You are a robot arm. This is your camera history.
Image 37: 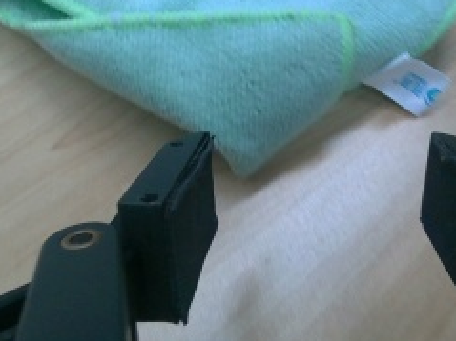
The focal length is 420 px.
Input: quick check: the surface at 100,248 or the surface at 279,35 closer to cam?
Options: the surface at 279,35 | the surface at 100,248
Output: the surface at 100,248
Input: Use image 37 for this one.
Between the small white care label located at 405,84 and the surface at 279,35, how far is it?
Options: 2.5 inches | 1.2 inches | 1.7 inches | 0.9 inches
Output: 2.5 inches
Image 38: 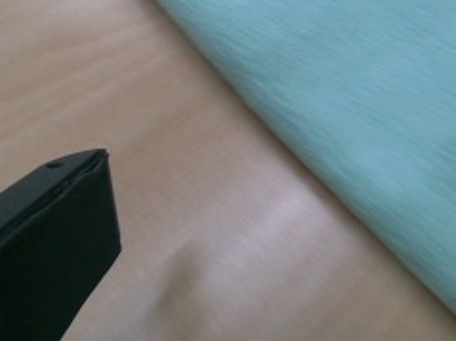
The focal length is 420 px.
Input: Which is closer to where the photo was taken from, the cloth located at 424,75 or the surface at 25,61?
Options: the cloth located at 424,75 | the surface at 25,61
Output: the cloth located at 424,75
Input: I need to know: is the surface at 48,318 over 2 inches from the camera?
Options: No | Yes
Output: Yes
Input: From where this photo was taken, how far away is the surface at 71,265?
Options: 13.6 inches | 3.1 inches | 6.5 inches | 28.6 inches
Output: 3.1 inches
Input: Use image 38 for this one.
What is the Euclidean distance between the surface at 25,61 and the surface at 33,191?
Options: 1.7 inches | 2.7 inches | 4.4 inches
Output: 4.4 inches
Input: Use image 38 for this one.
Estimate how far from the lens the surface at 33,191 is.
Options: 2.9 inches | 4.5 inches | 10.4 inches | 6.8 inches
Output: 2.9 inches
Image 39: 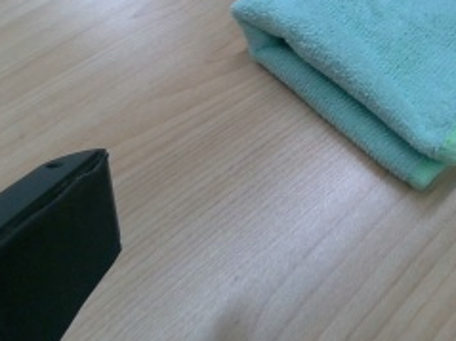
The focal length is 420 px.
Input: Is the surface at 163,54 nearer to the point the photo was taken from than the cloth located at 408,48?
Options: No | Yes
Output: No
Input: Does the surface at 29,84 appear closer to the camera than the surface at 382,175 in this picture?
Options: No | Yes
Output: No
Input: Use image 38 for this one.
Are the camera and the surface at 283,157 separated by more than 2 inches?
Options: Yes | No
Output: Yes
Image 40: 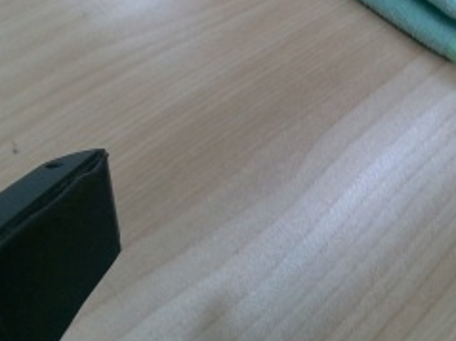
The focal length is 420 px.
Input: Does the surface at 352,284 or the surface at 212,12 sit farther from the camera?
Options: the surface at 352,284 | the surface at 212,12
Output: the surface at 212,12
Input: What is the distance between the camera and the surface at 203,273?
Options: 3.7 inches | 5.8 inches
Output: 5.8 inches
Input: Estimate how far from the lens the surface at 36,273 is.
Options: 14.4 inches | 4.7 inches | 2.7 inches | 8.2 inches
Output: 2.7 inches
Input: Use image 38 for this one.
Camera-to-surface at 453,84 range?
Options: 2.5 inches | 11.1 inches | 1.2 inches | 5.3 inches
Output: 5.3 inches
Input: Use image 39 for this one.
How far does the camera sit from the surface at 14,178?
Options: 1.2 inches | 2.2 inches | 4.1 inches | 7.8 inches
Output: 7.8 inches
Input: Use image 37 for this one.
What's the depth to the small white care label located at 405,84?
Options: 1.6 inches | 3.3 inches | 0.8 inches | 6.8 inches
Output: 6.8 inches
